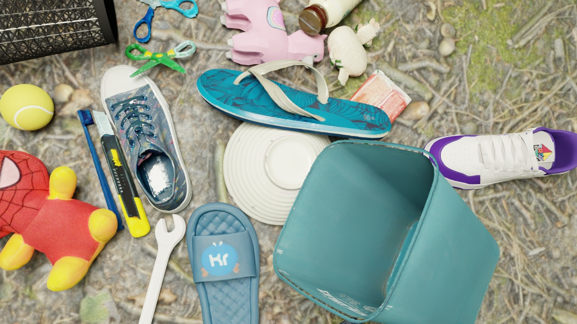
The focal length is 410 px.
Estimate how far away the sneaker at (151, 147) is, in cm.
59.3
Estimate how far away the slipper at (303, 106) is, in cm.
59.3
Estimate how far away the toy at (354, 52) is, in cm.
65.1
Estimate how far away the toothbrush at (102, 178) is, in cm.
61.1
